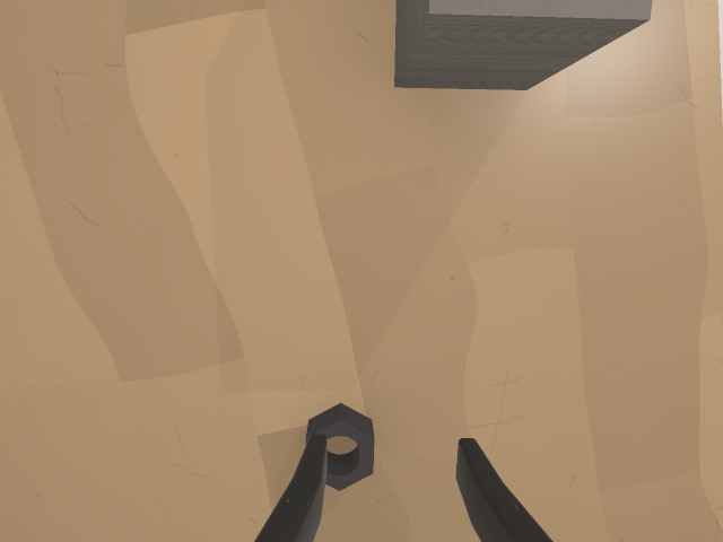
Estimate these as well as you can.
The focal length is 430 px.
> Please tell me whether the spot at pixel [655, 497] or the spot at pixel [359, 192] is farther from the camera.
The spot at pixel [655, 497] is the farther one.
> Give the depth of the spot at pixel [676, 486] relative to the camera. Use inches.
Approximately 7.3 inches.
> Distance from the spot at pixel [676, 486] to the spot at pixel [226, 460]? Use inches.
~7.6 inches
